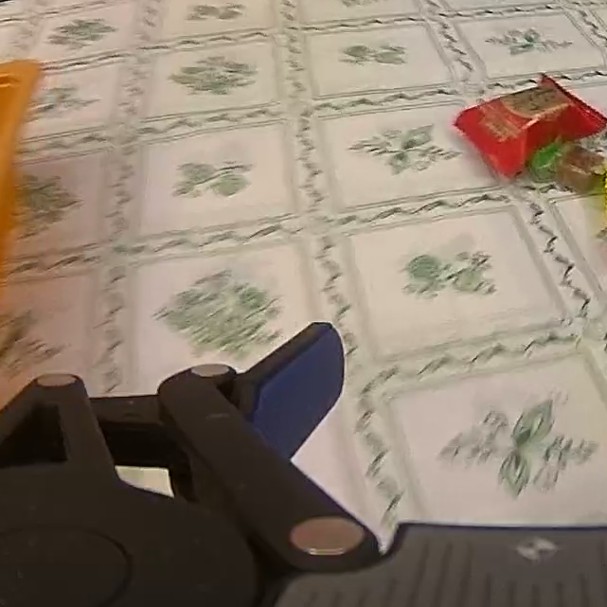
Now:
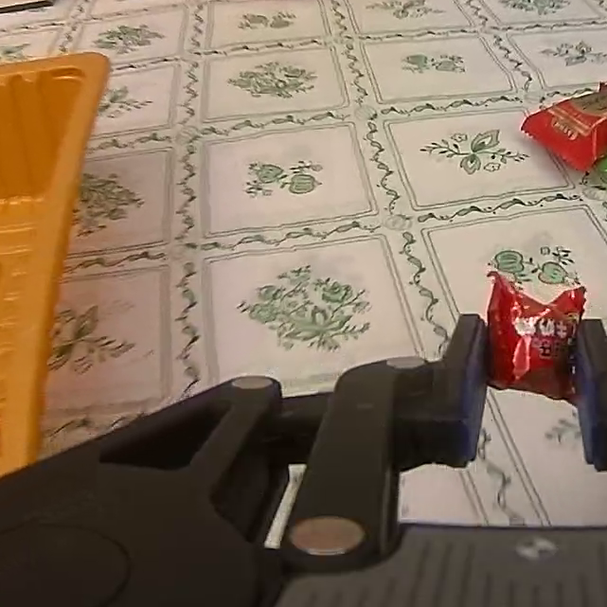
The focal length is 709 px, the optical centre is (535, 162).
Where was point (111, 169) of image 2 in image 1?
[53, 171]
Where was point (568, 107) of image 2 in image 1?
[500, 106]
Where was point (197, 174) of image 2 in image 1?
[132, 175]
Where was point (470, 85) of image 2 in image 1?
[408, 78]
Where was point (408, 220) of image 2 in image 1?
[329, 222]
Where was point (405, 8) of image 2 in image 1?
out of view
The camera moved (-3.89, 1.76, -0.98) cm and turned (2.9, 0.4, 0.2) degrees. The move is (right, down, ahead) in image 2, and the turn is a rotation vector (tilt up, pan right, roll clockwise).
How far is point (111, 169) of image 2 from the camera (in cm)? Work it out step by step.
Match in image 1: (53, 171)
Lens distortion: too large to triangulate
Depth ≈ 32.4 cm
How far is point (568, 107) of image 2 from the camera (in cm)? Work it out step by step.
Match in image 1: (500, 106)
Lens distortion: small
With the camera's turn undone = (500, 106) rotated by (-2.9, -0.4, -0.2) degrees = (495, 142)
Disparity in x = 495 - 568 = -73 px
Pixels from centre = 495 - 535 = -40 px
Depth = (focal length × move right - pixels from centre × move ahead) / disparity = (709 × (-3.89) - (-40) × (-0.98)) / (-73) = (-2758.01 - 39.2) / (-73) = -2797.21 / (-73) = 38.3 cm
